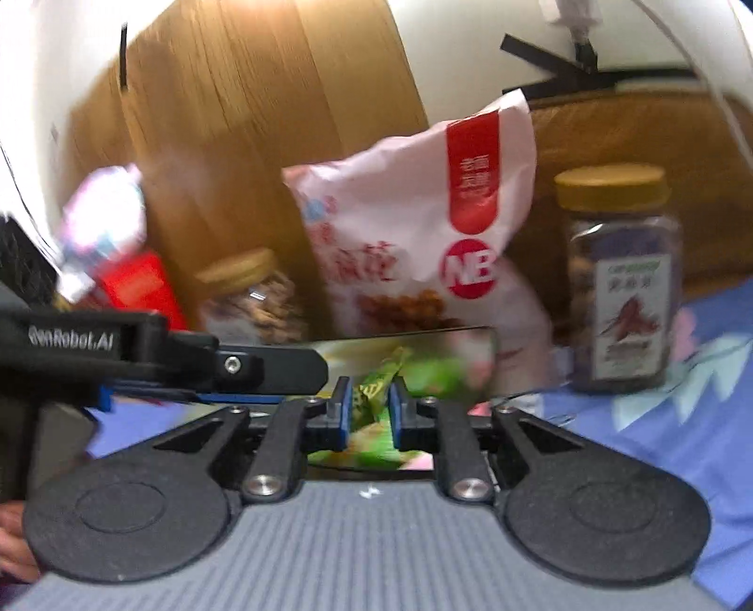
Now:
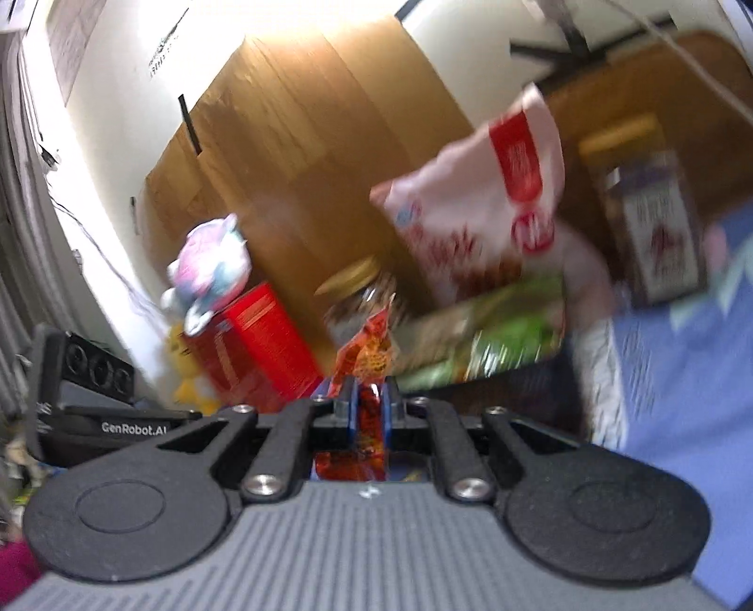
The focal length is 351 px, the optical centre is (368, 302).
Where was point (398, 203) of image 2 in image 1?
[313, 192]
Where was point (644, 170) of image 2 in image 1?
[634, 228]
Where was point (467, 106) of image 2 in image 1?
[428, 96]
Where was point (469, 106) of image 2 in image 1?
[431, 98]
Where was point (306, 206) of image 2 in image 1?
[213, 174]
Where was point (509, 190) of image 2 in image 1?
[453, 209]
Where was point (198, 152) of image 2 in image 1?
[123, 90]
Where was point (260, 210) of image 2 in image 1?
[166, 169]
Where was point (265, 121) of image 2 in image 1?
[195, 68]
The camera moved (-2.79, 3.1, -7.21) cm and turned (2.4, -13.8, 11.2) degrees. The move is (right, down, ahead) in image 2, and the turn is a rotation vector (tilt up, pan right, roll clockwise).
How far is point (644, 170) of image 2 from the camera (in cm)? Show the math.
In image 1: (634, 228)
Lens distortion: too large to triangulate
Depth by eye ~ 20.8 cm
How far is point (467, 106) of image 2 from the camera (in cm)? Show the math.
In image 1: (428, 96)
Lens distortion: too large to triangulate
Depth by eye ~ 34.9 cm
